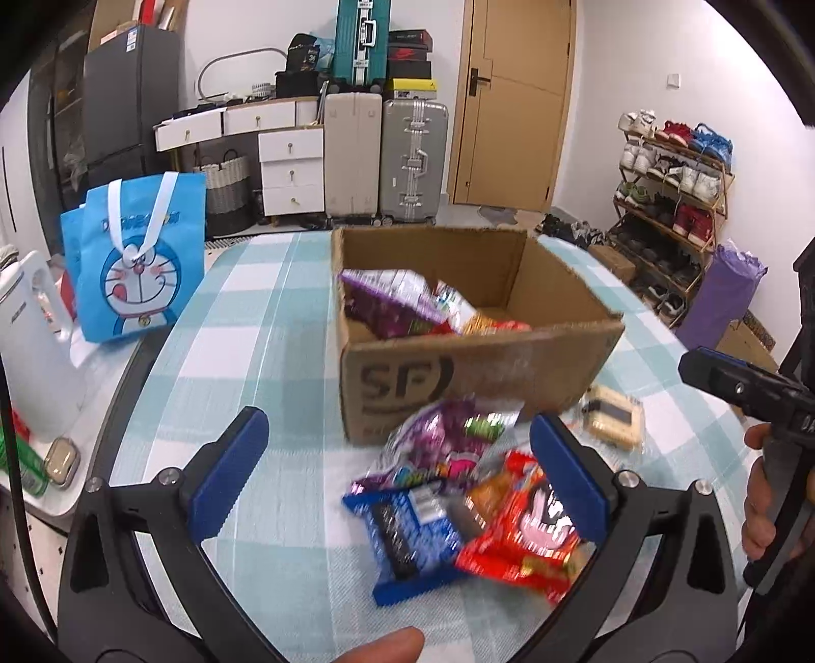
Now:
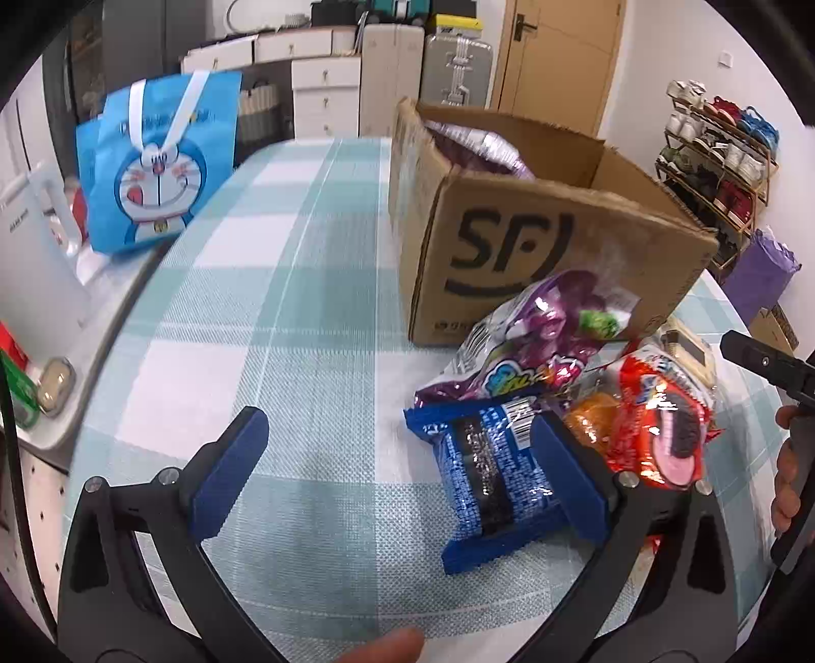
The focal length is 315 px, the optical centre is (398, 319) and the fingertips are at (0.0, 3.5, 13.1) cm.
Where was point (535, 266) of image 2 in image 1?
[429, 391]
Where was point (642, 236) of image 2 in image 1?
[527, 351]
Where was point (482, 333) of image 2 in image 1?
[394, 440]
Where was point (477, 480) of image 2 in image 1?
[389, 543]
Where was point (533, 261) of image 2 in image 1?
[426, 388]
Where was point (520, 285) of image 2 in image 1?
[420, 403]
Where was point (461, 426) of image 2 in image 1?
[380, 507]
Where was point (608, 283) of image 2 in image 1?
[497, 393]
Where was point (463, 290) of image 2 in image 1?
[377, 410]
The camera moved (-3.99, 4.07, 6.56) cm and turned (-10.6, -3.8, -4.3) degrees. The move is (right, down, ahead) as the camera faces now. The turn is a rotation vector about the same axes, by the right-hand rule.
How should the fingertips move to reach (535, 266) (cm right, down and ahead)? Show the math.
Match in image 1: (429, 391)
Lens distortion: too large to triangulate
Depth ~ 15.7 cm
Right of the camera ~ 7.4 cm
Down from the camera ~ -2.8 cm
Offset = (right, down, depth) - fingertips = (7.4, -2.8, 15.7) - (0.0, 3.5, 13.1) = (7.4, -6.3, 2.6) cm
Between the fingers? no
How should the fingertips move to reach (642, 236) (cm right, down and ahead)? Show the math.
Match in image 1: (527, 351)
Lens distortion: too large to triangulate
Depth ~ 13.9 cm
Right of the camera ~ 14.4 cm
Down from the camera ~ -4.9 cm
Offset = (right, down, depth) - fingertips = (14.4, -4.9, 13.9) - (0.0, 3.5, 13.1) = (14.4, -8.4, 0.8) cm
Between the fingers? no
